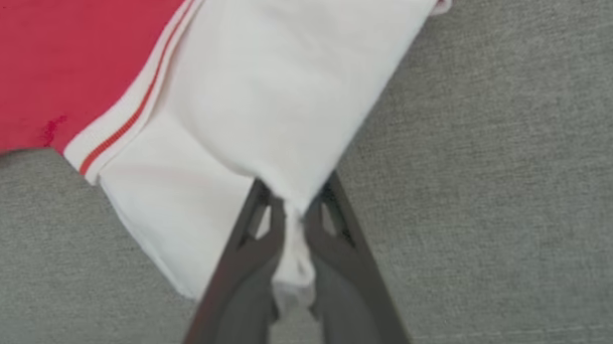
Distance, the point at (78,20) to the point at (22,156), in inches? approximately 2.6 in
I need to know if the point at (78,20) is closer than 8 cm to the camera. nope
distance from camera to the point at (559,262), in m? approximately 0.160 m
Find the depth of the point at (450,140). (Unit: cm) approximately 16.2 cm
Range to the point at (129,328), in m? approximately 0.208 m
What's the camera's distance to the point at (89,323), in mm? approximately 213 mm
